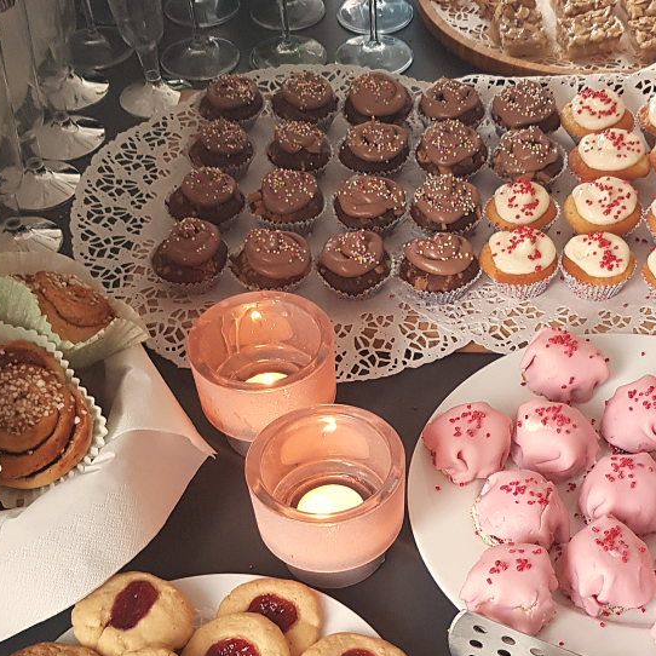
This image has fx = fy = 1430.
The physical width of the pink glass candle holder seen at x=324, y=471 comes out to 8.3 cm.
